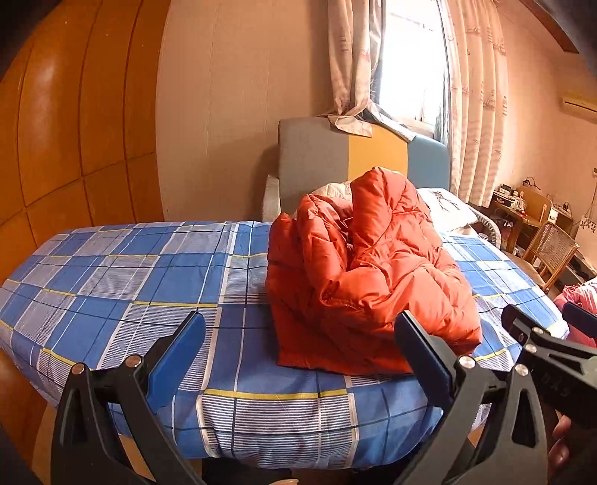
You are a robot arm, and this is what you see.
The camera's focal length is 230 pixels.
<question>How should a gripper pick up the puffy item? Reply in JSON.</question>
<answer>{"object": "puffy red-orange item", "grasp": "pinch a thick fold near the top", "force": "gentle but firm", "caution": "lift slowly, as it is soft and may unfold or snag"}</answer>
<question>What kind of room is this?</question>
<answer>It looks like a bedroom with a bed, a curtained window and a cluttered desk area.</answer>
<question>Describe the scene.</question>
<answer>A puffy red-orange item lies bunched up on a bed with a blue plaid cover, in front of a grey, yellow and blue headboard. Behind it are a bright window with light curtains and, to the right, a wooden chair and a cluttered desk. Black gripper arms with blue pads reach in from the bottom of the view.</answer>
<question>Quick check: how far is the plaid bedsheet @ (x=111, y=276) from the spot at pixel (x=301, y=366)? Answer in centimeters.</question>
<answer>42.9 centimeters</answer>
